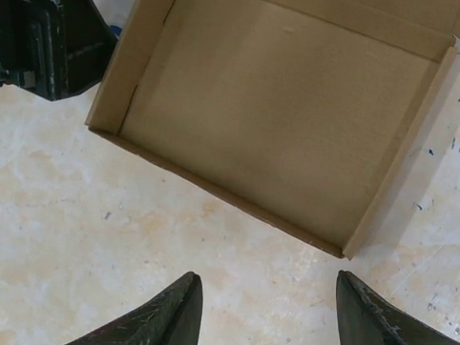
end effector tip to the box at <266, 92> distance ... 6.7 in
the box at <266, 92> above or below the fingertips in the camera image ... above
